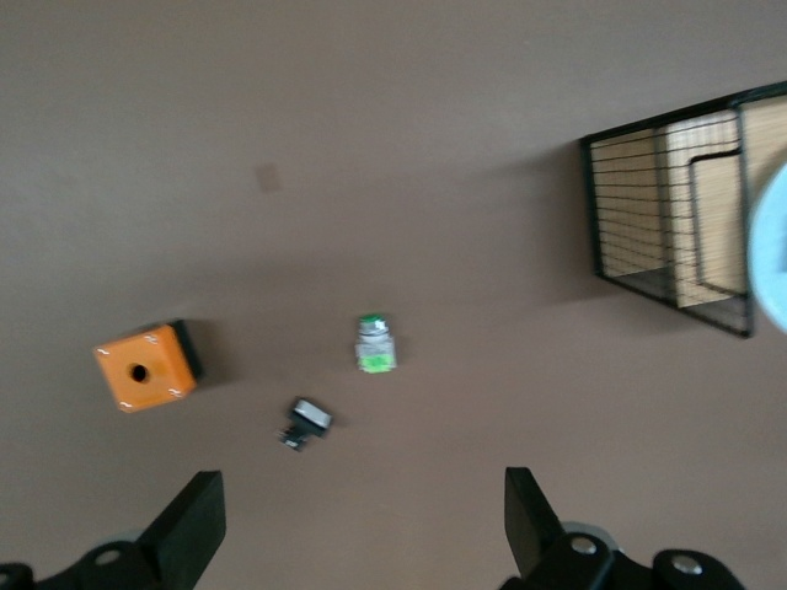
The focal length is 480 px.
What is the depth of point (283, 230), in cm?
53.7
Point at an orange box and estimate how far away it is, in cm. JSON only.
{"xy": [151, 368], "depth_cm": 50.8}
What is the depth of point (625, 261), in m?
0.483
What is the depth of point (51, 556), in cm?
63.7
